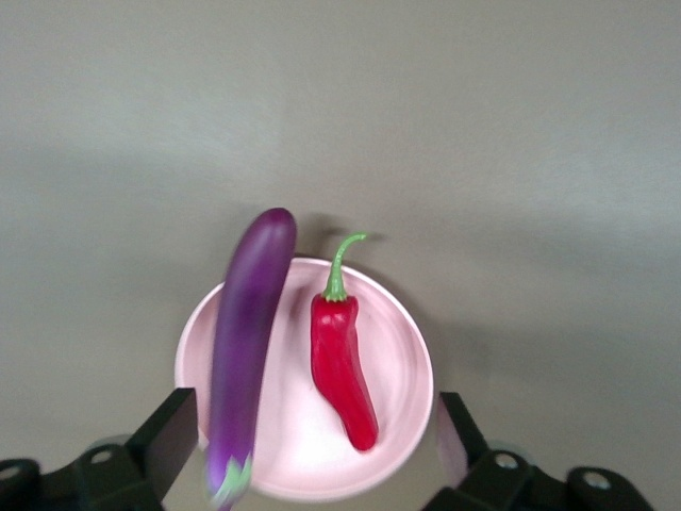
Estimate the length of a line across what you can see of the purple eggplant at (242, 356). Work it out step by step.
Physical size ≈ 3.4 cm
Opposite edges: (213, 351), (264, 361)
Apparent size = sqrt((264 - 213)^2 + (361 - 351)^2) = 52 px
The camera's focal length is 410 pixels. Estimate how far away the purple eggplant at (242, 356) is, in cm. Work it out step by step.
Distance from the camera = focal length * physical size / apparent size = 410 * 3.4 / 52 = 26.8 cm
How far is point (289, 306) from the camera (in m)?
0.318
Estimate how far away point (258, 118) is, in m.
0.303
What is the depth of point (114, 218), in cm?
32.6
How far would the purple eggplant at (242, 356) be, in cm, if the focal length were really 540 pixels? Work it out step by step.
Distance from the camera = focal length * physical size / apparent size = 540 * 3.4 / 52 = 35.3 cm
